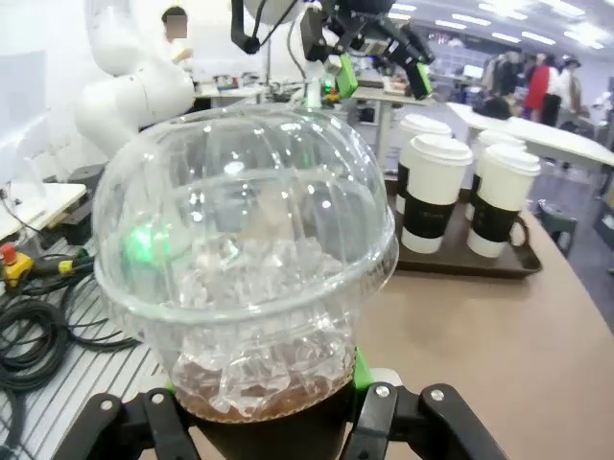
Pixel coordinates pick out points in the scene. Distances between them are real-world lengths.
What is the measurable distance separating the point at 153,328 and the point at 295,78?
8.708ft

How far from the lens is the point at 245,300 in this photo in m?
0.08

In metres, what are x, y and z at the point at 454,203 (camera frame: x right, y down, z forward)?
(0.209, -0.050, 0.464)

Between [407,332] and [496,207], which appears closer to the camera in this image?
[407,332]

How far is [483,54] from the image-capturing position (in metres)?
4.64

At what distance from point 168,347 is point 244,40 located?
39.3 centimetres

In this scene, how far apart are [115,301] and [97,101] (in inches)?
22.59

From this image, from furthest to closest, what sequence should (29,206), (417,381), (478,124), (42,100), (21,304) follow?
1. (478,124)
2. (42,100)
3. (29,206)
4. (21,304)
5. (417,381)

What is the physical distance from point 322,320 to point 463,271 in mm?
440

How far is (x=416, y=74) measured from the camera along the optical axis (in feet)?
1.09

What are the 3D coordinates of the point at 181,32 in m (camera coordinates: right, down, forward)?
(-0.955, -1.570, 2.191)

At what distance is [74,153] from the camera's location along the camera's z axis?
248.9 cm

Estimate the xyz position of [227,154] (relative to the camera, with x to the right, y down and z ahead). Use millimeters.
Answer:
(-20, -21, 85)

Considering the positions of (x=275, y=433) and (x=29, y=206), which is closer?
(x=275, y=433)

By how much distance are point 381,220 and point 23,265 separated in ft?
2.69

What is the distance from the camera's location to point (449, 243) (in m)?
0.54

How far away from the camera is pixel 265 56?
2.19 m

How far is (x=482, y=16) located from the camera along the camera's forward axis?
4.20 m

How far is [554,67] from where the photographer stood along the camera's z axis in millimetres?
3986

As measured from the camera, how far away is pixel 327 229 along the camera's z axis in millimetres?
86

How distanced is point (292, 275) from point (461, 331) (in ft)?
1.22

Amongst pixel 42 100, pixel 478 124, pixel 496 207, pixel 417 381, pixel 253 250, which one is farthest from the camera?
pixel 478 124
